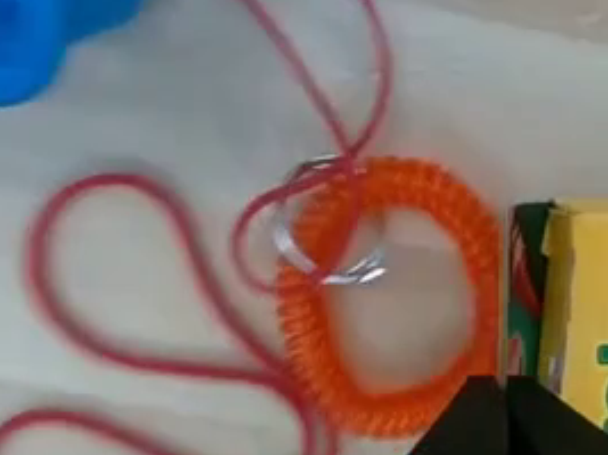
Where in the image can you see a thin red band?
[162,365]

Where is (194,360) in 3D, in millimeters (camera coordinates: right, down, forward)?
(-21, 27, 153)

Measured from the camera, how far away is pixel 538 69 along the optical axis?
0.437 ft

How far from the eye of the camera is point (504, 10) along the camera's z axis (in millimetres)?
133

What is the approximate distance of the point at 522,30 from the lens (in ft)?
0.435

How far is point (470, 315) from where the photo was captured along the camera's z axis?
14.2 centimetres

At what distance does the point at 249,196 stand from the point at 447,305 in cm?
4.4

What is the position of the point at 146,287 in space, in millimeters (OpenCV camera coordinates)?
(-30, 12, 152)

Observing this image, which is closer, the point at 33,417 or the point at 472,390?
the point at 472,390

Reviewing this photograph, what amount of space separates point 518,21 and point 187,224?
73 millimetres

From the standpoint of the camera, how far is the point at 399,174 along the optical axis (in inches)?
5.50

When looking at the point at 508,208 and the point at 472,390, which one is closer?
the point at 472,390

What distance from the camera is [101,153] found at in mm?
150

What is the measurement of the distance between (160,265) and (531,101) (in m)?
0.078

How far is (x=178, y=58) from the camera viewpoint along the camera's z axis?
5.67 inches

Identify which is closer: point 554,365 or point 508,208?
point 554,365

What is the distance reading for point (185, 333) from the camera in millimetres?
153

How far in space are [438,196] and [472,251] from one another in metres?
0.012
